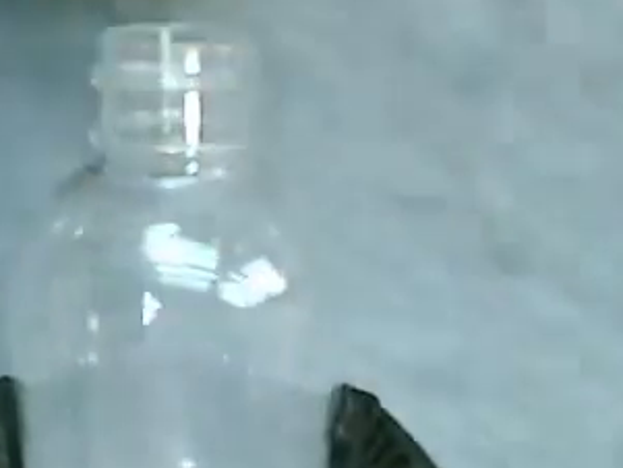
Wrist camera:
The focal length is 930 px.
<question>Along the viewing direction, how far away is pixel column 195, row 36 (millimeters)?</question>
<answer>Roughly 199 millimetres.</answer>
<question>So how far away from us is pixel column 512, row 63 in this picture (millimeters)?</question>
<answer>Roughly 211 millimetres.</answer>
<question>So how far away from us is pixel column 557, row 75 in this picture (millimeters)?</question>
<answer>Roughly 212 millimetres.</answer>
